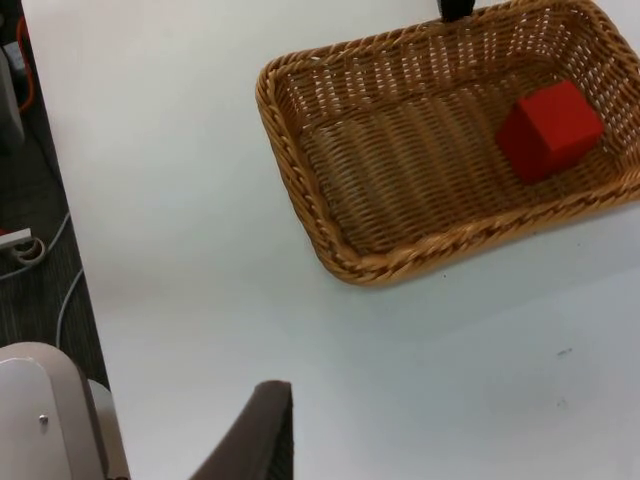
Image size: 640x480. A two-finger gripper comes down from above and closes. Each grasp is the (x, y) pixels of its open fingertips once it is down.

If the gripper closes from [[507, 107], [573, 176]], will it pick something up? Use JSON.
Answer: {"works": true}

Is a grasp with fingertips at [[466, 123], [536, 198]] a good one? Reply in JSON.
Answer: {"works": false, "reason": "slips"}

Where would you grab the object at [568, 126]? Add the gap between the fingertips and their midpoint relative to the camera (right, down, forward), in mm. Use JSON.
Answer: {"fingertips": [[510, 102], [580, 176]], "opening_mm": 81, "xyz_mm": [175, -92, 477]}

